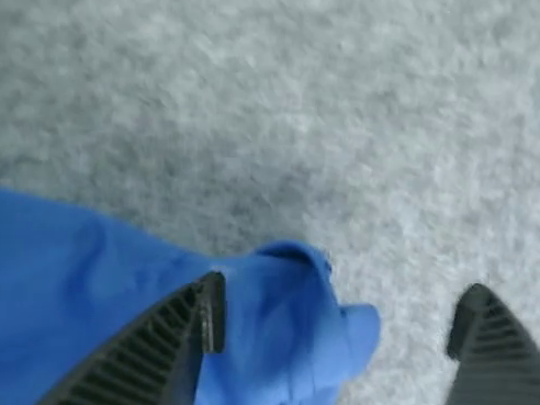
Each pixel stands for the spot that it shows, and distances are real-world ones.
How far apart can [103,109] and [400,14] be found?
0.332ft

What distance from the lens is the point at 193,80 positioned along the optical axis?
0.162 metres

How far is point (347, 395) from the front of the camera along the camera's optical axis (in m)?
0.166

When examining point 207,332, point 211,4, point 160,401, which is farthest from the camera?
point 211,4

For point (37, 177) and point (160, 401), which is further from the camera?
point (37, 177)

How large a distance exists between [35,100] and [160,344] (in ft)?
0.342

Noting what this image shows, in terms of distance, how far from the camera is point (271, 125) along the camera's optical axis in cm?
16.3

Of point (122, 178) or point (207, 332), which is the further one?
point (122, 178)

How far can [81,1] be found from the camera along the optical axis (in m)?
0.161

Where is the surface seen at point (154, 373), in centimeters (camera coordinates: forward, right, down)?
(9.2, -2.1, 3.1)

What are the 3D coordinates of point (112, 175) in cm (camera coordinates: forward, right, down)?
(16.3, -5.1, -0.9)

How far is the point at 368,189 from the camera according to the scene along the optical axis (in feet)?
0.537

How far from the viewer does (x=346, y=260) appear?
164mm

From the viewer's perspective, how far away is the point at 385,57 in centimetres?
16.2

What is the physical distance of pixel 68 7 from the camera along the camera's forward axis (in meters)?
0.161

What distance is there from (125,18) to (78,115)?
35 mm

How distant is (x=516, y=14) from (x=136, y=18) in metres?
0.124

